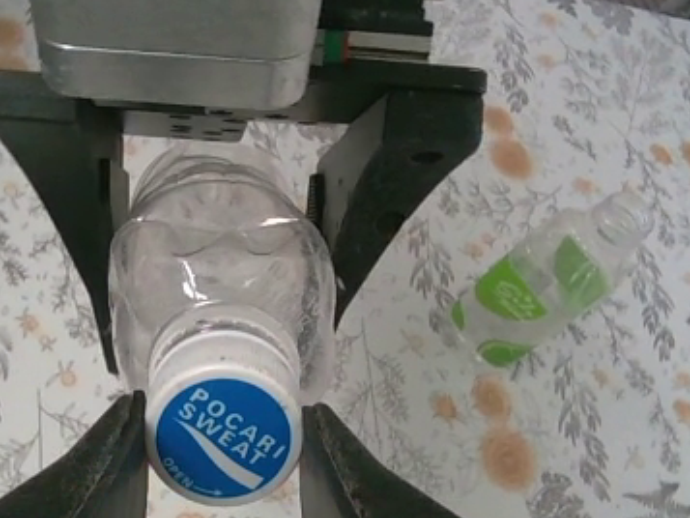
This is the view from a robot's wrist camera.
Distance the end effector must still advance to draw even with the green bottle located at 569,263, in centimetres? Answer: 22.4 centimetres
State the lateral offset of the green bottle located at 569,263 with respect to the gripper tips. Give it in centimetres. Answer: Right by 19.2 centimetres
